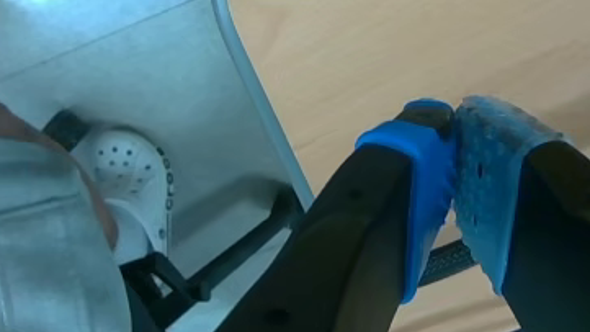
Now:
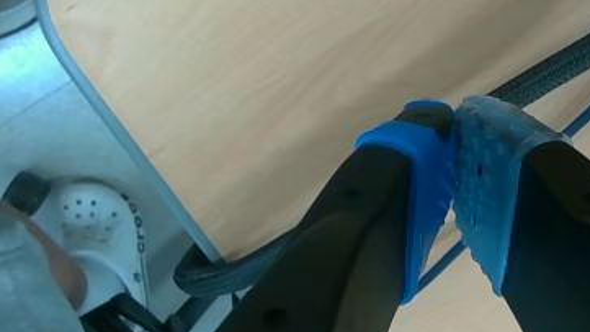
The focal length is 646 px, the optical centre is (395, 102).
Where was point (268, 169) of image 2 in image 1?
hidden
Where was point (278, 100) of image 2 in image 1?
hidden
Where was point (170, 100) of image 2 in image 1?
[329, 94]
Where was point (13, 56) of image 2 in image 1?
out of view
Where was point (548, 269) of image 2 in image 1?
on the gripper
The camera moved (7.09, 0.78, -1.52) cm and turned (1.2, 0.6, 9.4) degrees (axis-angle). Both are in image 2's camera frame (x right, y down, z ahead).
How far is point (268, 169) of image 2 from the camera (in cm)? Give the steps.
Match in image 1: hidden, so can't triangulate
Estimated depth ≈ 30.4 cm
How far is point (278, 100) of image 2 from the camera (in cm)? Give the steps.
Match in image 1: hidden, so can't triangulate
Estimated depth ≈ 29.5 cm
